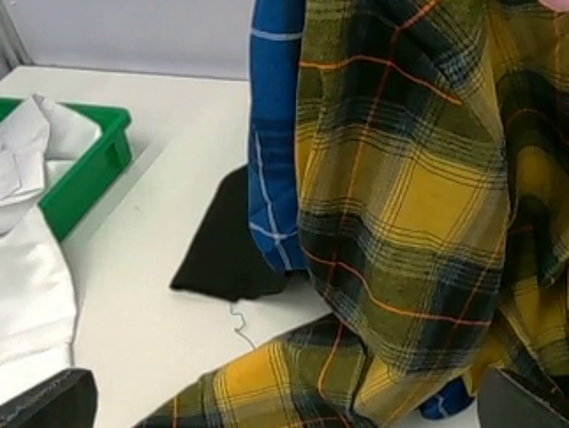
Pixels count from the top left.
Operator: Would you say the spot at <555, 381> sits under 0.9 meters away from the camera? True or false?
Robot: true
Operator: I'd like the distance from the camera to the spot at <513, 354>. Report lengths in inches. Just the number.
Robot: 19.5
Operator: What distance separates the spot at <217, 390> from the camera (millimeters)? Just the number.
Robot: 514
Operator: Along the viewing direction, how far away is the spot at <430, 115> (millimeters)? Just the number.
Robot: 343
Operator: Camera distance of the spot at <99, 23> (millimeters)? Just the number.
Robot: 1052
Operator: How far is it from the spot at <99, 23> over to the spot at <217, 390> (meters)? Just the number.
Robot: 0.713
